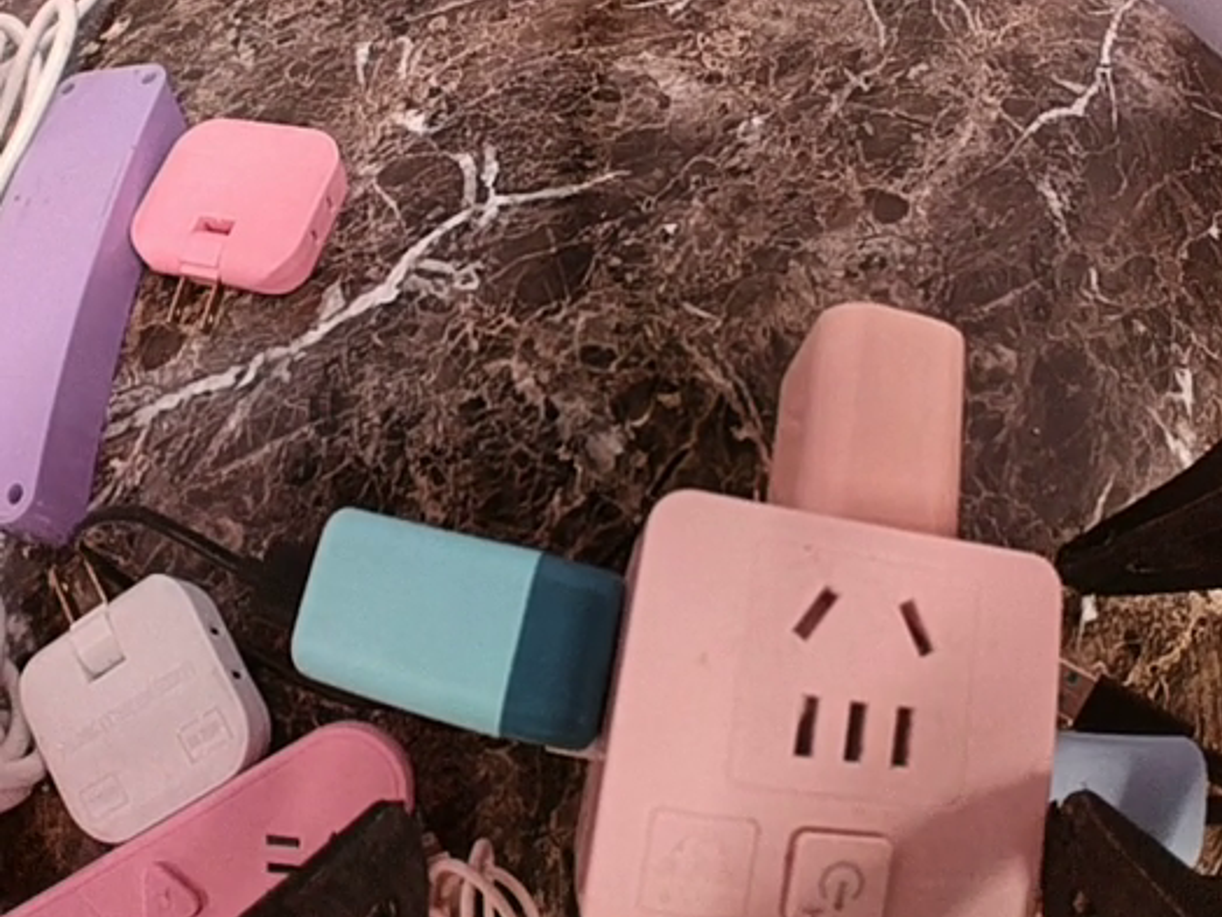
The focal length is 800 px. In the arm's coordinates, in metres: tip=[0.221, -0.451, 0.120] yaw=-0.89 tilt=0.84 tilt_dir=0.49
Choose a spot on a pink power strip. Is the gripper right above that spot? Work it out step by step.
Pink power strip: at (166, 894)
Going straight down, the gripper lands at: (745, 852)
Error right in the picture ≈ -0.111 m
Error up in the picture ≈ -0.029 m
Picture right, in the arm's axes = (cos(yaw), sin(yaw)) = (cos(-0.89), sin(-0.89)) = (0.629, -0.777)
Picture up, in the arm's axes = (-sin(yaw), cos(yaw)) = (0.777, 0.629)
Move = error right × picture right + error up × picture up = -0.111 × (0.629, -0.777) + (-0.029) × (0.777, 0.629) = (-0.092, 0.068) m
New position = tip + move = (0.221, -0.451) + (-0.092, 0.068) = (0.129, -0.383) m
Length of the move = √((-0.092)² + 0.068²) = 0.114 m
Lined up (within 0.02 m)? 0.114 ≥ 0.02, so no
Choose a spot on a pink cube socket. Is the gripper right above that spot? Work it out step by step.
Pink cube socket: at (843, 729)
Going straight down, the gripper lands at: (745, 852)
Error right in the picture ≈ 0.010 m
Error up in the picture ≈ 0.015 m
Picture right, in the arm's axes = (cos(yaw), sin(yaw)) = (cos(-0.89), sin(-0.89)) = (0.629, -0.777)
Picture up, in the arm's axes = (-sin(yaw), cos(yaw)) = (0.777, 0.629)
Move = error right × picture right + error up × picture up = 0.010 × (0.629, -0.777) + 0.015 × (0.777, 0.629) = (0.018, 0.002) m
New position = tip + move = (0.221, -0.451) + (0.018, 0.002) = (0.239, -0.449) m
Length of the move = √(0.018² + 0.002²) = 0.018 m
Lined up (within 0.02 m)? 0.018 < 0.02, so yes
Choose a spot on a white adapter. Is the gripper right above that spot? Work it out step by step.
White adapter: at (127, 705)
Going straight down, the gripper lands at: (745, 852)
Error right in the picture ≈ -0.137 m
Error up in the picture ≈ 0.011 m
Picture right, in the arm's axes = (cos(yaw), sin(yaw)) = (cos(-0.89), sin(-0.89)) = (0.629, -0.777)
Picture up, in the arm's axes = (-sin(yaw), cos(yaw)) = (0.777, 0.629)
Move = error right × picture right + error up × picture up = -0.137 × (0.629, -0.777) + 0.011 × (0.777, 0.629) = (-0.078, 0.113) m
New position = tip + move = (0.221, -0.451) + (-0.078, 0.113) = (0.143, -0.338) m
Length of the move = √((-0.078)² + 0.113²) = 0.137 m
Lined up (within 0.02 m)? 0.137 ≥ 0.02, so no
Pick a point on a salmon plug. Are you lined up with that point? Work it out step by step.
Salmon plug: at (868, 411)
Going straight down, the gripper lands at: (745, 852)
Error right in the picture ≈ 0.022 m
Error up in the picture ≈ 0.064 m
Picture right, in the arm's axes = (cos(yaw), sin(yaw)) = (cos(-0.89), sin(-0.89)) = (0.629, -0.777)
Picture up, in the arm's axes = (-sin(yaw), cos(yaw)) = (0.777, 0.629)
Move = error right × picture right + error up × picture up = 0.022 × (0.629, -0.777) + 0.064 × (0.777, 0.629) = (0.064, 0.023) m
New position = tip + move = (0.221, -0.451) + (0.064, 0.023) = (0.285, -0.428) m
Length of the move = √(0.064² + 0.023²) = 0.068 m
Lined up (within 0.02 m)? 0.068 ≥ 0.02, so no
